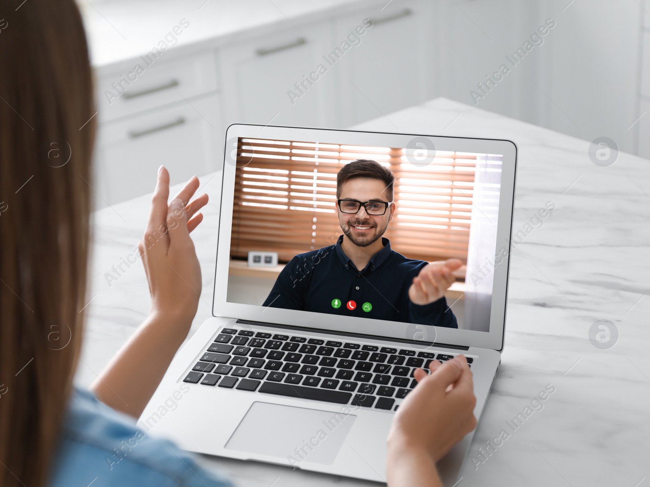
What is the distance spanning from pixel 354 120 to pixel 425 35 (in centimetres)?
53

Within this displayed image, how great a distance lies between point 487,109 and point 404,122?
1978mm

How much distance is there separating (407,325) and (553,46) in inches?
115

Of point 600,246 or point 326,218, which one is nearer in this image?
point 326,218

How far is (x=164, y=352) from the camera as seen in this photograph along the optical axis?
77 centimetres

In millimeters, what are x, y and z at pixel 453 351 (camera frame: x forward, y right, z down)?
(853, 173, 145)

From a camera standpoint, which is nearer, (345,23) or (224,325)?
(224,325)

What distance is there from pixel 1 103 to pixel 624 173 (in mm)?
1338

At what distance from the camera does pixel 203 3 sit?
9.67ft

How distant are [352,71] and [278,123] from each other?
430 mm

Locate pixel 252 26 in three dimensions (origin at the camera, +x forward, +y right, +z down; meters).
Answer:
(2.61, -0.30, -0.90)

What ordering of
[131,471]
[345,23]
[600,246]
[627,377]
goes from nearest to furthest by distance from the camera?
[131,471] < [627,377] < [600,246] < [345,23]

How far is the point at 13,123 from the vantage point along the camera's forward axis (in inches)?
15.2

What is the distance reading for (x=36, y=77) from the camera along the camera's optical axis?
1.28ft

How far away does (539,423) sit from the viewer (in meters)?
0.76

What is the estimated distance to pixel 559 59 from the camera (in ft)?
11.0

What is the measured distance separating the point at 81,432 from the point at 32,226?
5.3 inches

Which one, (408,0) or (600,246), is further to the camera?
(408,0)

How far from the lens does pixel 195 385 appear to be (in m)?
0.81

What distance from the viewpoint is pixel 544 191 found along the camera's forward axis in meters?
1.36

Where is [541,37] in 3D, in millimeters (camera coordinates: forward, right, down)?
(3316, 1134, -1084)

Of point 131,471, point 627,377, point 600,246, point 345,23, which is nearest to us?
point 131,471

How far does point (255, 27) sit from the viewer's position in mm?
2608
